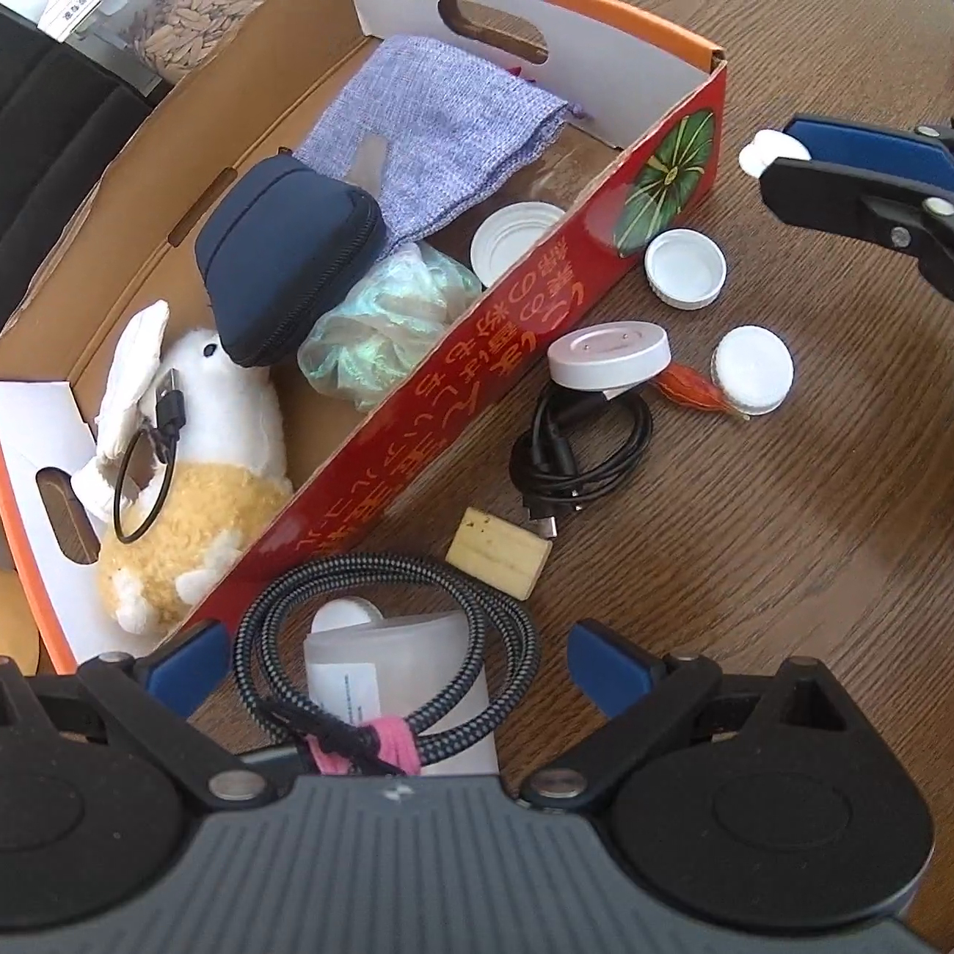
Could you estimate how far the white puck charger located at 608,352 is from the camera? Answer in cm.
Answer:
Approx. 15.3 centimeters
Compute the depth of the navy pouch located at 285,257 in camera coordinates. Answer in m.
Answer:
Approx. 0.164 meters
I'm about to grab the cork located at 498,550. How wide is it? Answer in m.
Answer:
Approx. 0.021 meters
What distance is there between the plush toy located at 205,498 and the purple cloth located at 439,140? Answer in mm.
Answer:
Approx. 160 millimeters
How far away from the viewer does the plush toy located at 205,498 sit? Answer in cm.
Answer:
Approx. 18.3 centimeters
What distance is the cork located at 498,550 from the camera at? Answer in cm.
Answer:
Approx. 18.1 centimeters
